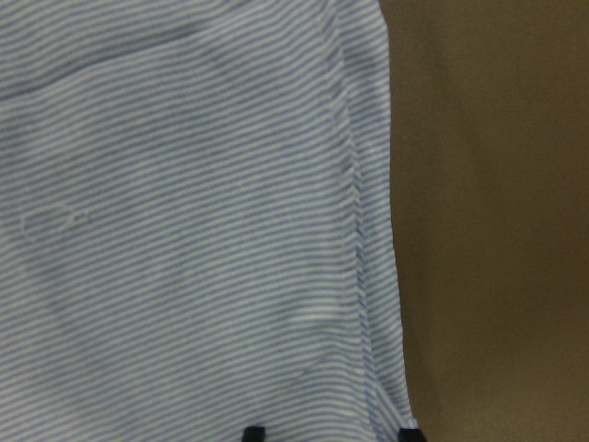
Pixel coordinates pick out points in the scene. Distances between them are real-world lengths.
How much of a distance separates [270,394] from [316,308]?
0.04 m

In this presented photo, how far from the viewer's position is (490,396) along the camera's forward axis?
0.15 m

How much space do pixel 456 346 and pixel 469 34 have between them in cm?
11.0

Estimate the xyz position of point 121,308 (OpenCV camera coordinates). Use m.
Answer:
(-0.058, 0.030, 0.142)

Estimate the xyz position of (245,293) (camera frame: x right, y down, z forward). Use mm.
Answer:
(-17, 25, 144)

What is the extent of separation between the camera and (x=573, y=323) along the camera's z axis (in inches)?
6.05

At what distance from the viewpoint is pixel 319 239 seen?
139 millimetres

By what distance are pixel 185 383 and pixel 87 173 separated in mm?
77

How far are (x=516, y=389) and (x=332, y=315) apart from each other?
0.247 ft

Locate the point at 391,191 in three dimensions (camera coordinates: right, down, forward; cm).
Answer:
(3.4, -1.0, 14.9)

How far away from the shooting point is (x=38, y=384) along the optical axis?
0.463ft

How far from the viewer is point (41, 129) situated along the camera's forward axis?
0.449ft

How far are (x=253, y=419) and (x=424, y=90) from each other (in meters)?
0.13

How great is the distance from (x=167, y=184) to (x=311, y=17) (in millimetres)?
70

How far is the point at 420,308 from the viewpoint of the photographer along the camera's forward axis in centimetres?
15.1

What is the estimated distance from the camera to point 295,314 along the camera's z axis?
14.5 cm

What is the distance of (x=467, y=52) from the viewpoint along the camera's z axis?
0.15 metres

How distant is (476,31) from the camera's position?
0.15m
